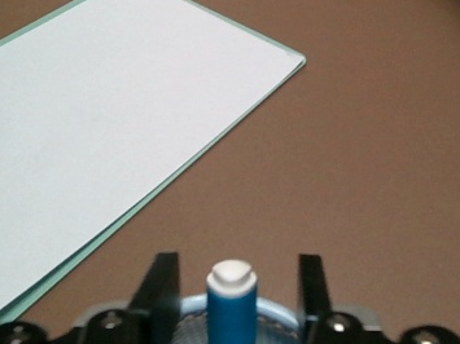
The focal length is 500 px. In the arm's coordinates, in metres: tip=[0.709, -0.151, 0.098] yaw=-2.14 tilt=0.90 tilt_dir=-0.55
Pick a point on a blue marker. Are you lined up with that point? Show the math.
Blue marker: pixel (230, 333)
Where the gripper would land if lowered vertically: (240, 283)
Gap right in the image ≈ -0.002 m
Gap up in the image ≈ -0.019 m
Image right, in the arm's axes = (cos(yaw), sin(yaw)) = (cos(-2.14), sin(-2.14)) = (-0.539, -0.842)
Image up, in the arm's axes = (-sin(yaw), cos(yaw)) = (0.842, -0.539)
Move = gap right × image right + gap up × image up = -0.002 × (-0.539, -0.842) + (-0.019) × (0.842, -0.539) = (-0.015, 0.012) m
Target = tip + move = (0.709, -0.151) + (-0.015, 0.012) = (0.694, -0.139) m
Distance to move = √((-0.015)² + 0.012²) = 0.019 m
Lined up (within 0.02 m)? 0.019 < 0.02, so yes
